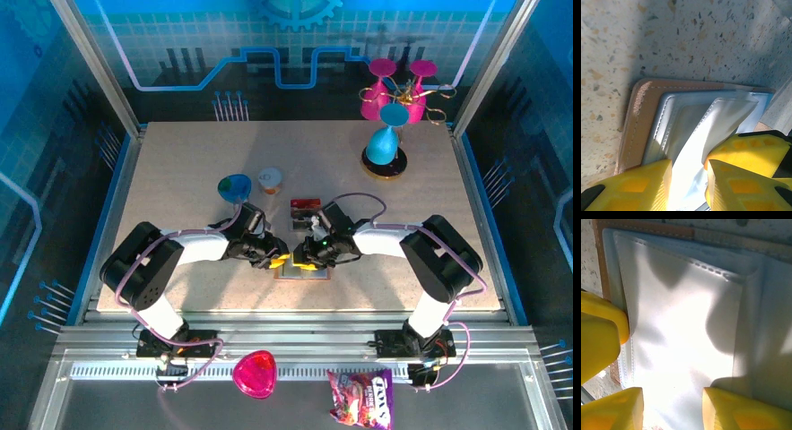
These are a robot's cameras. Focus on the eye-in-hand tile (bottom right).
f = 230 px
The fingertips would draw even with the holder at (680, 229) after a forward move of 1.5 cm.
